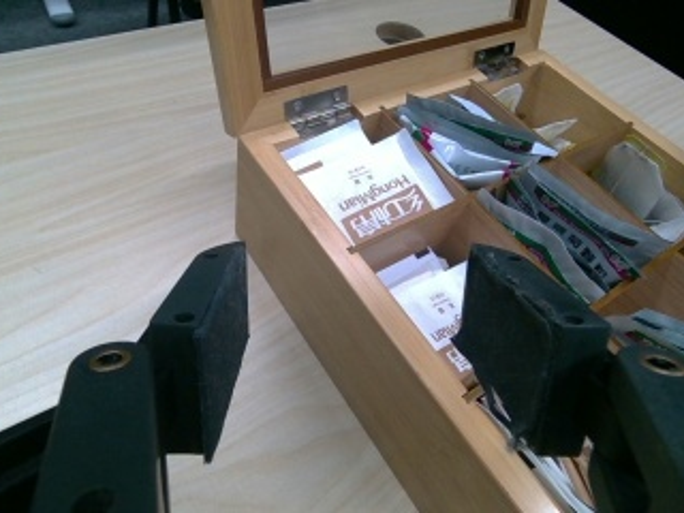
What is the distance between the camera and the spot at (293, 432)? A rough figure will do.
about 213 mm
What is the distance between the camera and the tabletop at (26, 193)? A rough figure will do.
about 262 mm
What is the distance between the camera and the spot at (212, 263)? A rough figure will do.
about 91 mm
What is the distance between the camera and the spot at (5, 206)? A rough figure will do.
about 254 mm
